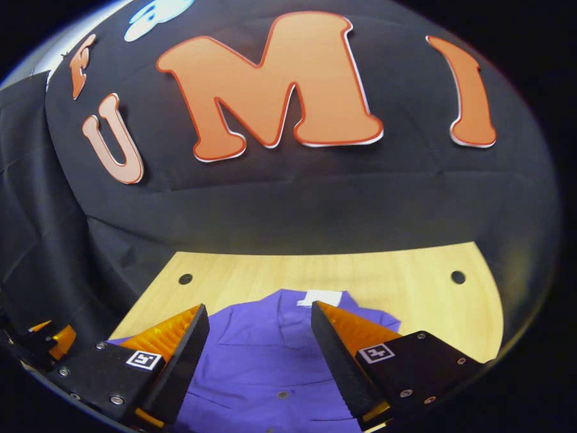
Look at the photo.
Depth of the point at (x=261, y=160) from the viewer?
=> 37.7 cm
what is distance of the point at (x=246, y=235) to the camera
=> 56.6 cm
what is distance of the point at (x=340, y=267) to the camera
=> 55.5 cm
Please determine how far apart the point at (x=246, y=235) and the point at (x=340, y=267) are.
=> 28.5 cm
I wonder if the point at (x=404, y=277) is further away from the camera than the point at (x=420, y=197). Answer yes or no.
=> yes
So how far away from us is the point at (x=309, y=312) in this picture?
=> 42.9 cm
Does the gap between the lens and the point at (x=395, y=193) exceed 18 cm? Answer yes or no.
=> yes
